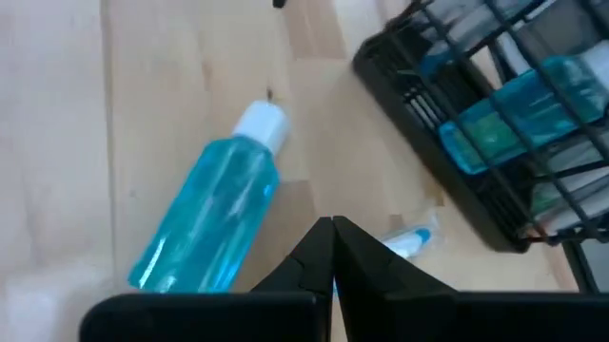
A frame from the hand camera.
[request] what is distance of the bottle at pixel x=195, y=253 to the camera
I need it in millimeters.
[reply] Approximately 114 mm.
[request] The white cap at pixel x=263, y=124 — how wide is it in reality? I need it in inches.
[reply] Approximately 0.9 in.
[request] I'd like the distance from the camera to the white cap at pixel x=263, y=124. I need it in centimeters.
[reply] Approximately 13.8 cm.
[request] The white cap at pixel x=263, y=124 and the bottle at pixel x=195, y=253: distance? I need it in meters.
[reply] Approximately 0.061 m.
